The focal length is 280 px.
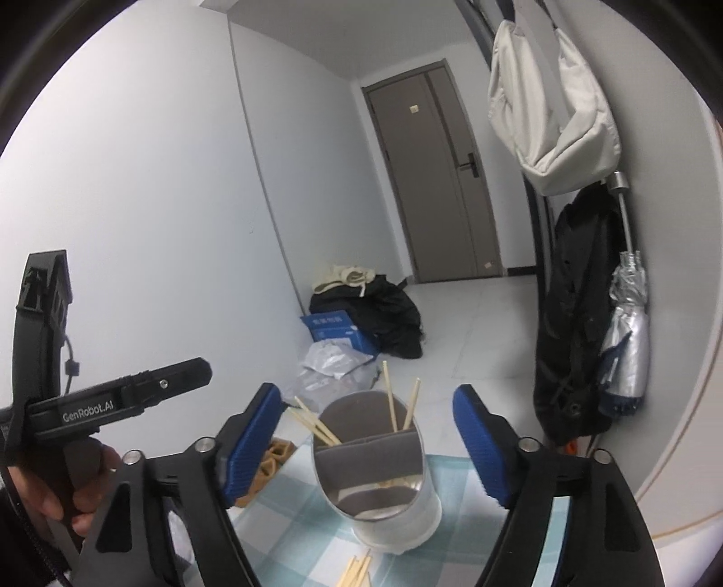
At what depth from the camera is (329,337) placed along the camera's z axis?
1458mm

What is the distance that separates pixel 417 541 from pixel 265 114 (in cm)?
182.9

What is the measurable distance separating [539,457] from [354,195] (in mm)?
2145

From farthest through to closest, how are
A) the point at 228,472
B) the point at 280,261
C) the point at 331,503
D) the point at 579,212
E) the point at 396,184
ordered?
1. the point at 396,184
2. the point at 280,261
3. the point at 579,212
4. the point at 331,503
5. the point at 228,472

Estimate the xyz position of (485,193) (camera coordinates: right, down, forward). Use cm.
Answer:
(97.8, -100.7, 204.1)

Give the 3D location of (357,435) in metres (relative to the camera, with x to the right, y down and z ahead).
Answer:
(-0.012, 0.133, 0.281)

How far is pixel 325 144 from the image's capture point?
5.559 feet

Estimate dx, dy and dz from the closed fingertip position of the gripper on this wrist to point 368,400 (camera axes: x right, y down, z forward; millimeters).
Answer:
(-2, 56, 154)

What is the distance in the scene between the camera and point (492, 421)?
8.8 centimetres

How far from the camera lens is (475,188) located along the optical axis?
2.070 metres

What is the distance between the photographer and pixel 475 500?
279mm

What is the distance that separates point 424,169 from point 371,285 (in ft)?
4.771

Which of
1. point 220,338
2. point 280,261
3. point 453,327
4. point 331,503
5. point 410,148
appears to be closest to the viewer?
point 331,503

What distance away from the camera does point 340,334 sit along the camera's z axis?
1428 millimetres

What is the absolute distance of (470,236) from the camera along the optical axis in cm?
227.9

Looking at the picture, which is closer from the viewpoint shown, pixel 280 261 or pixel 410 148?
pixel 280 261

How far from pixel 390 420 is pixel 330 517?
0.618ft

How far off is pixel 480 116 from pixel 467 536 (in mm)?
2537

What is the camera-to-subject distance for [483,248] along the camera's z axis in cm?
227.0

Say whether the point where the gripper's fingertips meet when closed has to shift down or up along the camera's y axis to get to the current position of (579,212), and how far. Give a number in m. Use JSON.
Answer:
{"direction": "up", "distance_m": 0.187}

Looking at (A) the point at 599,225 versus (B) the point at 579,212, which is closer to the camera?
(A) the point at 599,225

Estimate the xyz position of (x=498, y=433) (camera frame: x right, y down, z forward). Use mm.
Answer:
(44, 41, 81)

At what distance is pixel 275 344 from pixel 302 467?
96.6 cm

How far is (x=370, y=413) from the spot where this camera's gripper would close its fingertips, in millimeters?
170

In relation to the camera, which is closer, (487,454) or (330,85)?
(487,454)

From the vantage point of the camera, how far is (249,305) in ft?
3.883

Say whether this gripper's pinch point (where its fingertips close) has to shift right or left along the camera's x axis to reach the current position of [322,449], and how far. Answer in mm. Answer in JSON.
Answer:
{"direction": "left", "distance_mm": 49}
